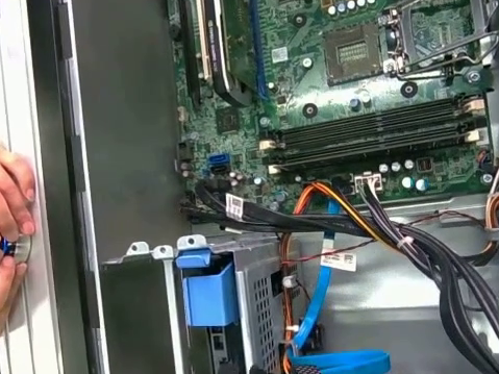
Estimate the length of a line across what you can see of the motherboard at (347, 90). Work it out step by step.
Actual size: about 25.0 cm
Edges: (177, 90), (488, 90)
Size in the image = 488 - 177 = 311 px
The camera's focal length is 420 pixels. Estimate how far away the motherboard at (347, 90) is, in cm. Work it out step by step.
Distance from the camera = focal length * actual size / size in the image = 420 * 25.0 / 311 = 33.8 cm
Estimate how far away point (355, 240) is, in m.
0.301
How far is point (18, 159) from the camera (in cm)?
46.5
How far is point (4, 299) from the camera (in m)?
0.442
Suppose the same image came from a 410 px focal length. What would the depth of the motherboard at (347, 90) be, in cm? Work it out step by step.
Distance from the camera = focal length * actual size / size in the image = 410 * 25.0 / 311 = 33.0 cm
